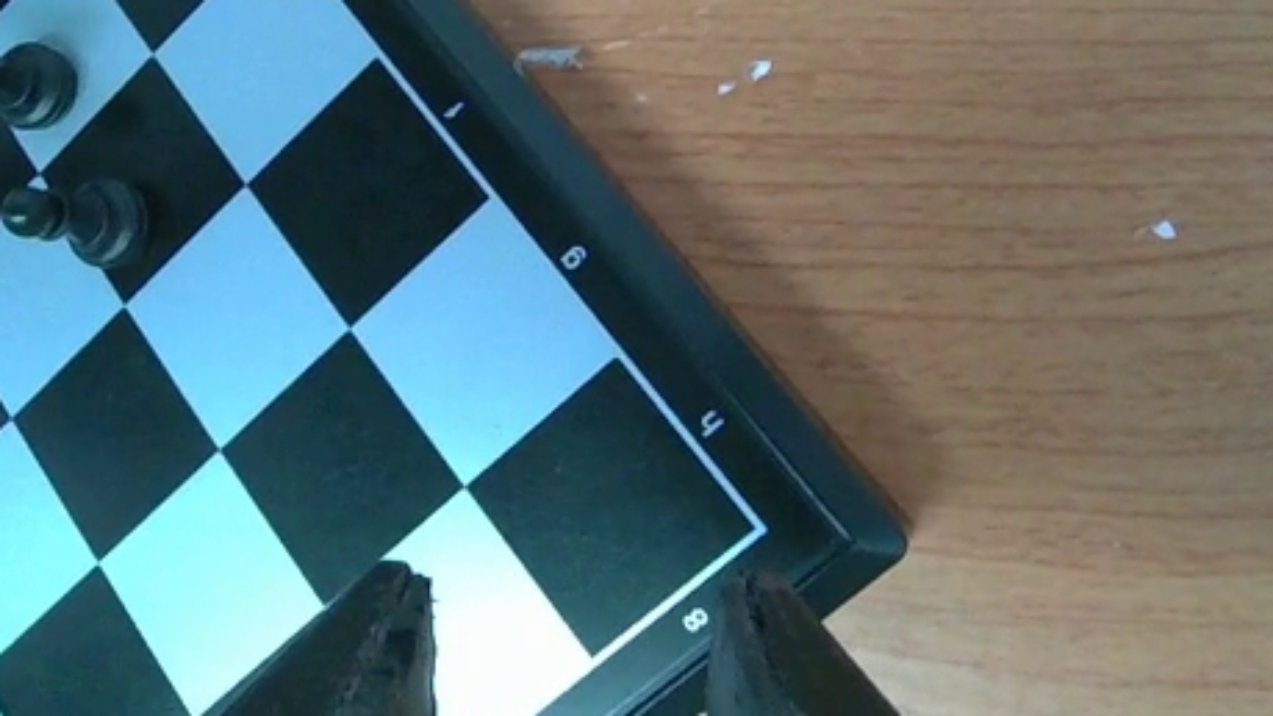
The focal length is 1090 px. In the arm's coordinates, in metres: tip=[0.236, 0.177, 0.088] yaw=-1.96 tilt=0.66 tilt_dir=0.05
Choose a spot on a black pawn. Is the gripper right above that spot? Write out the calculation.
Black pawn: pixel (29, 81)
Where the gripper would land: (724, 513)
Error right in the picture ~ -0.119 m
Error up in the picture ~ 0.070 m
Picture right, in the arm's axes = (cos(yaw), sin(yaw)) = (cos(-1.96), sin(-1.96)) = (-0.379, -0.925)
Picture up, in the arm's axes = (-sin(yaw), cos(yaw)) = (0.925, -0.379)
Move = error right * picture right + error up * picture up = -0.119 * (-0.379, -0.925) + 0.070 * (0.925, -0.379) = (0.110, 0.084) m
Target = tip + move = (0.236, 0.177) + (0.110, 0.084) = (0.346, 0.261) m
Distance to move = sqrt(0.110**2 + 0.084**2) = 0.138 m
Lined up (within 0.02 m)? 0.138 >= 0.02, so no
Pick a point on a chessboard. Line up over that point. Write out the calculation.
Chessboard: pixel (392, 331)
Where the gripper would land: (724, 513)
Error right in the picture ~ -0.053 m
Error up in the picture ~ 0.026 m
Picture right, in the arm's axes = (cos(yaw), sin(yaw)) = (cos(-1.96), sin(-1.96)) = (-0.379, -0.925)
Picture up, in the arm's axes = (-sin(yaw), cos(yaw)) = (0.925, -0.379)
Move = error right * picture right + error up * picture up = -0.053 * (-0.379, -0.925) + 0.026 * (0.925, -0.379) = (0.044, 0.039) m
Target = tip + move = (0.236, 0.177) + (0.044, 0.039) = (0.280, 0.216) m
Distance to move = sqrt(0.044**2 + 0.039**2) = 0.059 m
Lined up already (within 0.02 m)? 0.059 >= 0.02, so no
